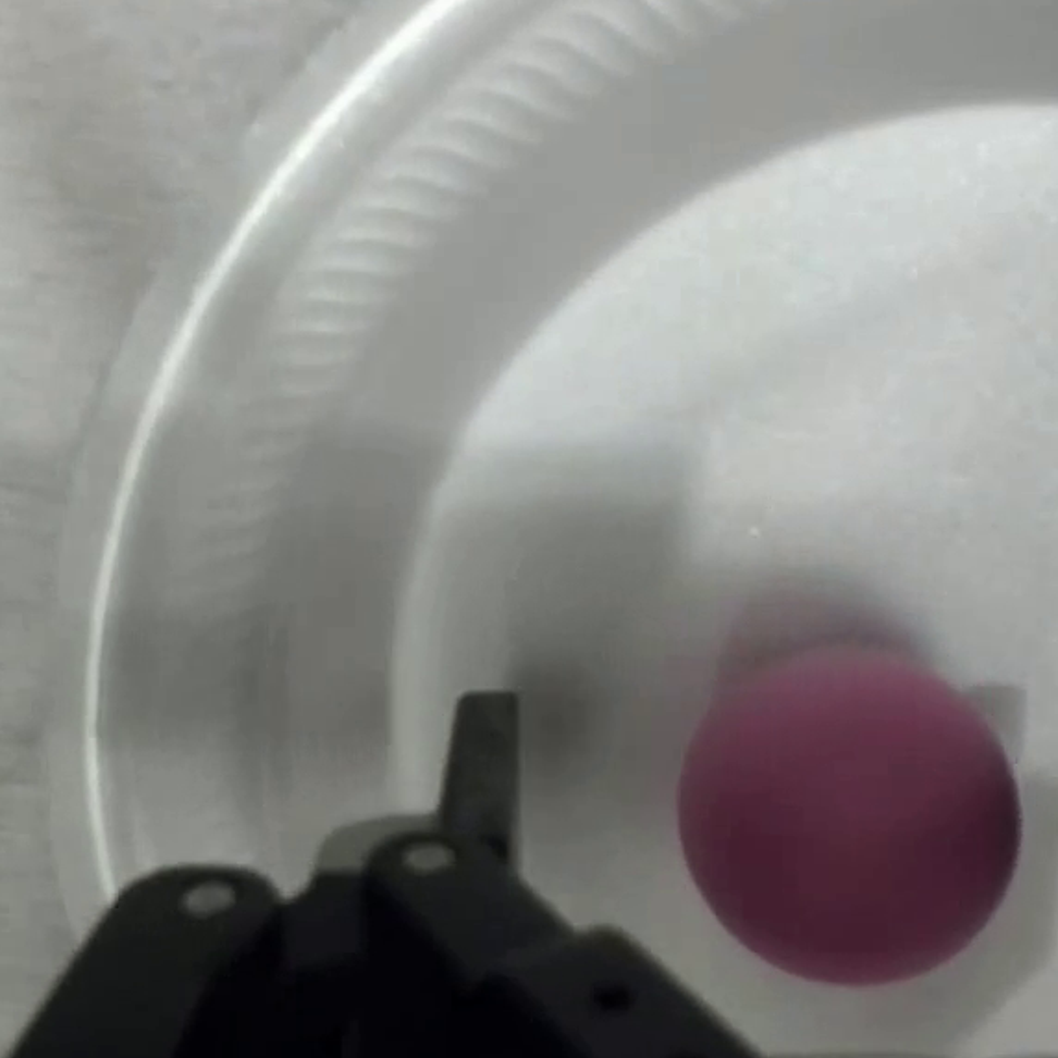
The purple ball gets reached by a sideways scan starting at the image centre if the scan goes which way, right or left?
Right.
Where, right or left, would the purple ball be in a left-right mirrored copy of the picture?
Left.
